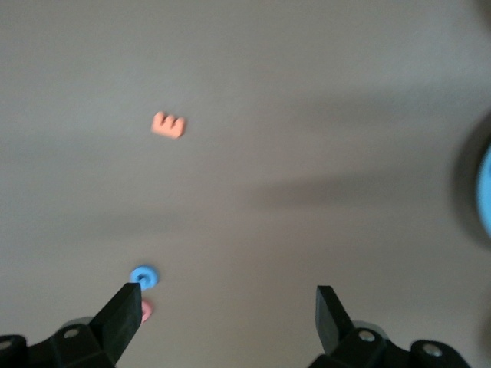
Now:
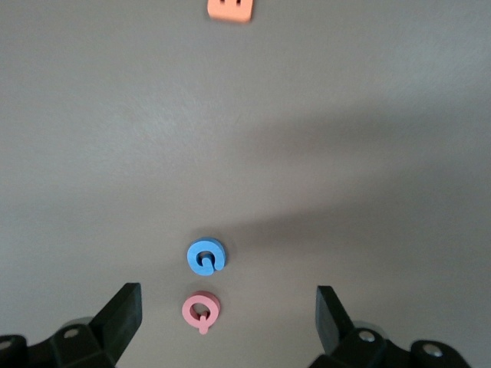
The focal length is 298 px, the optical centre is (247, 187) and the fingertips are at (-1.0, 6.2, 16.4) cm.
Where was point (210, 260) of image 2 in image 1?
[146, 279]
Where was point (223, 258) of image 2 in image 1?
[156, 279]
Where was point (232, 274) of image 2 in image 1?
[162, 288]
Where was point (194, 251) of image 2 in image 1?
[135, 273]
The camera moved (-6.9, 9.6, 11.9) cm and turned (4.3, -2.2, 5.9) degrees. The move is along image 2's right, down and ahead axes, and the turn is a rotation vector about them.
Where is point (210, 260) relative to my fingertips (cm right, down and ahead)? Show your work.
Match in image 1: (146, 279)
Lens distortion: small
Without the rotation = (146, 279) rotated by (-4.3, 2.2, -5.9) degrees = (167, 312)
Parallax in y = 312 - 260 = 52 px
Pixels from centre = 312 - 187 = 125 px
Depth = (focal length * move down - pixels from centre * move ahead) / parallax = (298 * 9.6 - 125 * 11.9) / 52 = (2860.8 - 1487.5) / 52 = 1373.3 / 52 = 26.4 cm
Right of the camera = (x - centre x) * depth / focal length = (210 - 247) * 26.4 / 298 = -3.3 cm
Down from the camera = (y - centre y) * depth / focal length = (260 - 187) * 26.4 / 298 = 6.5 cm
Offset = (right, down, depth) - fingertips = (-3.3, 6.5, 26.4) - (-1.0, 6.2, 16.4) = (-2.3, 0.3, 10.0) cm
Between the fingers? no
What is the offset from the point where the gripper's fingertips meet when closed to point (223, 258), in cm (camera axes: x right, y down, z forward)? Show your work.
Match in image 1: (156, 279)
Lens distortion: small
Without the rotation = (156, 279) rotated by (-4.3, 2.2, -5.9) degrees = (177, 312)
Parallax in y = 312 - 258 = 54 px
Pixels from centre = 312 - 187 = 125 px
Depth = (focal length * move down - pixels from centre * move ahead) / parallax = (298 * 9.6 - 125 * 11.9) / 54 = (2860.8 - 1487.5) / 54 = 1373.3 / 54 = 25.4 cm
Right of the camera = (x - centre x) * depth / focal length = (223 - 247) * 25.4 / 298 = -2.0 cm
Down from the camera = (y - centre y) * depth / focal length = (258 - 187) * 25.4 / 298 = 6.1 cm
Offset = (right, down, depth) - fingertips = (-2.0, 6.1, 25.4) - (-1.0, 6.2, 16.4) = (-1.0, -0.1, 9.0) cm
Between the fingers? no
